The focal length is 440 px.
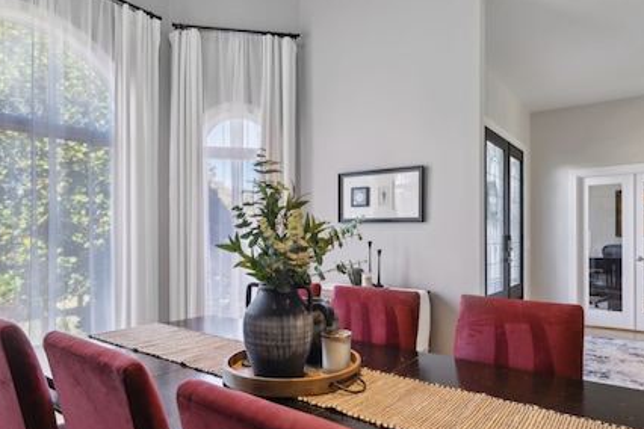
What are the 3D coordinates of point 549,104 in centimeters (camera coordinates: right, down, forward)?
(289, -138, 555)

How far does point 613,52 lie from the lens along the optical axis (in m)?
3.98

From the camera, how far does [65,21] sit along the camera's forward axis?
10.4 feet

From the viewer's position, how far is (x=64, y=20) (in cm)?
316

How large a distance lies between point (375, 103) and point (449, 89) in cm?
63

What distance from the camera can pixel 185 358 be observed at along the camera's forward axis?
1637 mm

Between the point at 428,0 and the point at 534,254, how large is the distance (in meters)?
3.84

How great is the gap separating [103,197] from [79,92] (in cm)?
74

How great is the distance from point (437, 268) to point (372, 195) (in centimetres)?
78

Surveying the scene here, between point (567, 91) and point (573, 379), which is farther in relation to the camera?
point (567, 91)

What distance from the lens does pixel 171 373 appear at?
1.48 metres

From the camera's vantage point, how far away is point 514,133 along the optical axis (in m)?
5.13

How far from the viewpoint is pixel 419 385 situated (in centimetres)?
130

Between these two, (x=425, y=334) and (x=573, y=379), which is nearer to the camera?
(x=573, y=379)

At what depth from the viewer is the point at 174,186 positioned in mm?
3636

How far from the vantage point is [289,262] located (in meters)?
1.28

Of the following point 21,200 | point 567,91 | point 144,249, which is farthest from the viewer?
point 567,91

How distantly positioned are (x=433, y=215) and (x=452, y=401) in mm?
2068

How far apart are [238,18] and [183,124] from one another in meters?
1.11

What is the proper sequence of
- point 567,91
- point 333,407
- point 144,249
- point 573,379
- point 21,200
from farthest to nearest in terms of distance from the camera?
point 567,91 > point 144,249 > point 21,200 > point 573,379 > point 333,407

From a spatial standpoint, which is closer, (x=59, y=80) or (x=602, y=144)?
(x=59, y=80)

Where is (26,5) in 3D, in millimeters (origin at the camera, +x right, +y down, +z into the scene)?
(-1887, -1330, 2977)

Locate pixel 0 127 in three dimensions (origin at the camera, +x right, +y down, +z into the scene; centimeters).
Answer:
(-200, -53, 285)
